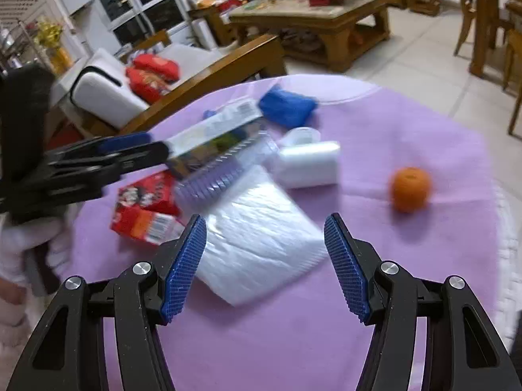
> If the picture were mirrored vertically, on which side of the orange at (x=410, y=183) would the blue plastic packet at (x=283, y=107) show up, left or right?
left
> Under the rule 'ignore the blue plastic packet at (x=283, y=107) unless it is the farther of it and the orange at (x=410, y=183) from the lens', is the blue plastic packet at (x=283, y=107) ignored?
no
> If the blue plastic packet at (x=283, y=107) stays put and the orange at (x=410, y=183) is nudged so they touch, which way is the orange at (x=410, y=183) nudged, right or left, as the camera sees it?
left
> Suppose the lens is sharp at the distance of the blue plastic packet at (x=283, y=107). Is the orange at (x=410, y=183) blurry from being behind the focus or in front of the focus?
in front of the focus
